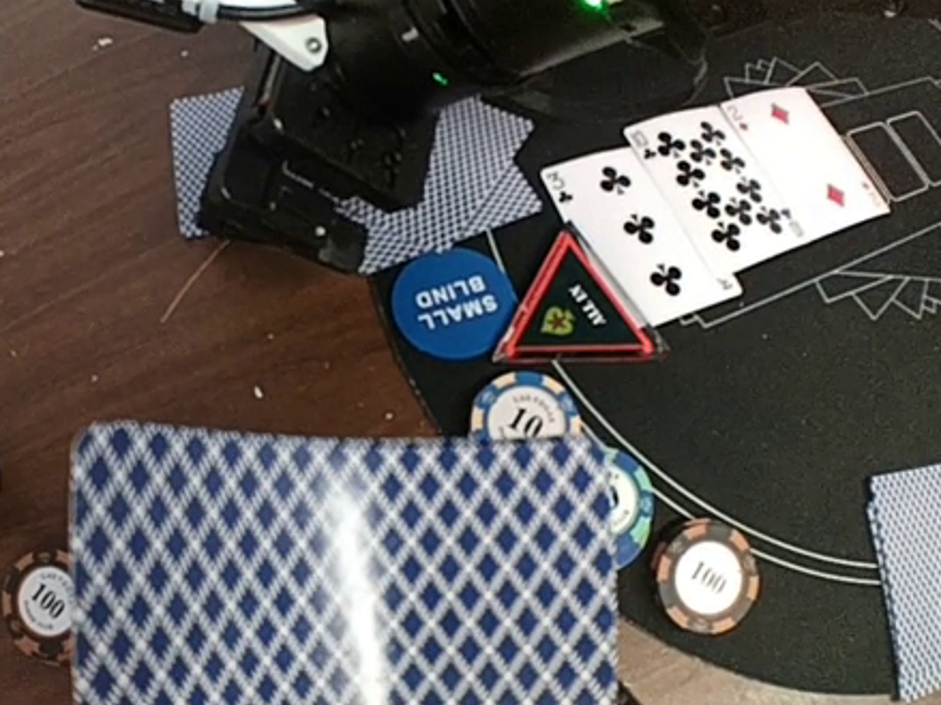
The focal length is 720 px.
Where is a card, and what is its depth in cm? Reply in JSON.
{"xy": [603, 191], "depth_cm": 30.5}
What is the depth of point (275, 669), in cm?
6.8
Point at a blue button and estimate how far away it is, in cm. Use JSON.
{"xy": [451, 298], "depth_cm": 28.6}
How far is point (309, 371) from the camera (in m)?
0.282
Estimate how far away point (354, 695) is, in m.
0.068
